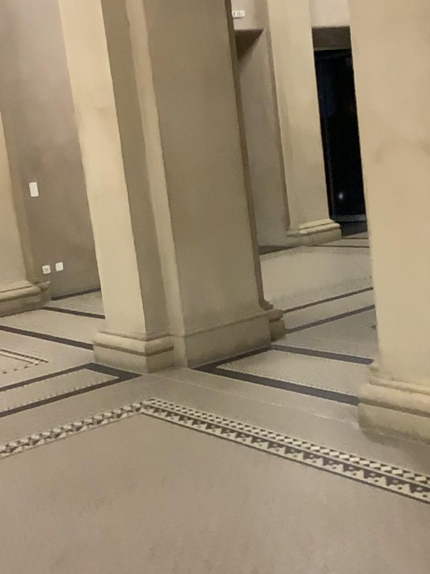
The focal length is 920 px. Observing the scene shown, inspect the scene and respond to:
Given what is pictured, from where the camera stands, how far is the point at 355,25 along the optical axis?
157 inches

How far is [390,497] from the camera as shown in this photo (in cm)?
344

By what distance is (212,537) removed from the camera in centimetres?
327

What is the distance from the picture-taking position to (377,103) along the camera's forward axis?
399 cm

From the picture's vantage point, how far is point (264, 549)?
313cm

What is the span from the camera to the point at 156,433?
179 inches

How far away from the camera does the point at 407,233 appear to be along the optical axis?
13.1ft

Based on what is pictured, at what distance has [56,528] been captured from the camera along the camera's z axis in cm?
352

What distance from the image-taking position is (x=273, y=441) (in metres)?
4.22
